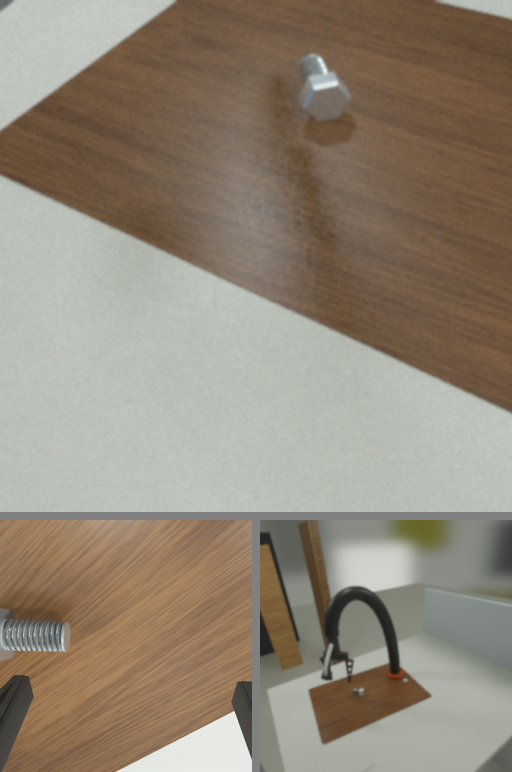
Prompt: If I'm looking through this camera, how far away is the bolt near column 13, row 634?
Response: 0.170 m

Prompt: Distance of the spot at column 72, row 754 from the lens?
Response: 0.273 m

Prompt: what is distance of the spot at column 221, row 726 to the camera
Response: 0.247 m

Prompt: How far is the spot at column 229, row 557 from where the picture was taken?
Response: 0.161 m

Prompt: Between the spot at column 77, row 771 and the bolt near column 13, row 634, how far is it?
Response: 0.178 m

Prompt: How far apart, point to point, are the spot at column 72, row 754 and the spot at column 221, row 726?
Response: 0.141 m

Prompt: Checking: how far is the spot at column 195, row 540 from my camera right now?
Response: 0.157 m

